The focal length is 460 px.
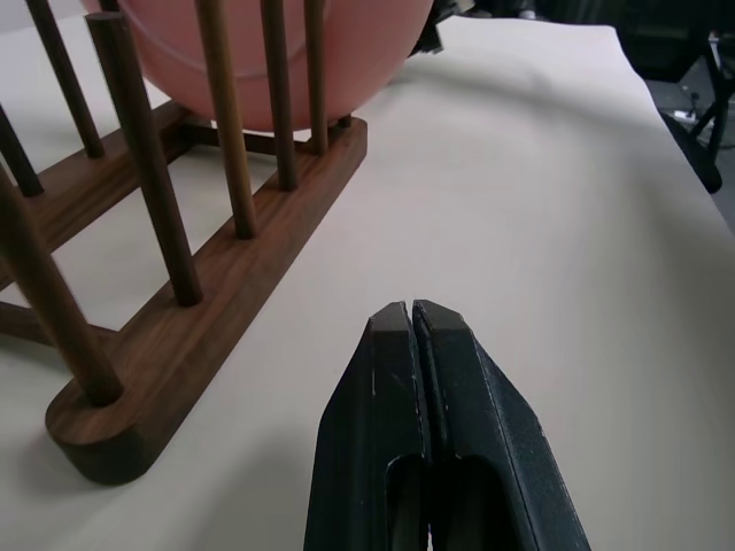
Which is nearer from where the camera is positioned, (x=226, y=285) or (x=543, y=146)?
(x=226, y=285)

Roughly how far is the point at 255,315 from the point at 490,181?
0.499 feet

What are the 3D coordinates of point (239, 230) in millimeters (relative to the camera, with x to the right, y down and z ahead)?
(-48, -18, 168)

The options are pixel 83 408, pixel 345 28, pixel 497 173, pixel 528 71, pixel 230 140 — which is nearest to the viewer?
pixel 83 408

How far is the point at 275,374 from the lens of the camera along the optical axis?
145mm

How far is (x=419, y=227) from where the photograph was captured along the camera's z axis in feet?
0.695

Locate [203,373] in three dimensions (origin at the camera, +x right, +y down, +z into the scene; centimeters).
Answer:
(-5.0, 2.9, 13.8)

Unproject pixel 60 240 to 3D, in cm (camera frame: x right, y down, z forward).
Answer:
(-13.1, -1.6, 19.0)

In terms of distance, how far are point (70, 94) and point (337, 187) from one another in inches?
4.95

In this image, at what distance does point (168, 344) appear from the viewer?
0.130m

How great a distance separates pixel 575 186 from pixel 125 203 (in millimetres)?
235

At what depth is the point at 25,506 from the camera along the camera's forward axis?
0.111 meters

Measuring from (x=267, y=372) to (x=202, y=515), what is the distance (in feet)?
0.149

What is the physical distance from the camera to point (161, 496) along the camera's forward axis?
0.114m

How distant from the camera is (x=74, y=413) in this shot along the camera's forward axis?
11.2cm

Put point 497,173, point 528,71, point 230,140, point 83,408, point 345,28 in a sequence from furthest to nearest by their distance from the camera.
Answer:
1. point 528,71
2. point 497,173
3. point 345,28
4. point 230,140
5. point 83,408

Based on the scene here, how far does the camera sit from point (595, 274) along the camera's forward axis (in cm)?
19.0

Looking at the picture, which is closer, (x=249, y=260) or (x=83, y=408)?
(x=83, y=408)

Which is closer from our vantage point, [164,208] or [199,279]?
[164,208]

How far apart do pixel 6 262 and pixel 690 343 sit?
203 millimetres

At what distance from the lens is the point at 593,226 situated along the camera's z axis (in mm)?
219

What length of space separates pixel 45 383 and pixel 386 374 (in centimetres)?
12.5

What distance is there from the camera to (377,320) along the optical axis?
3.32 inches
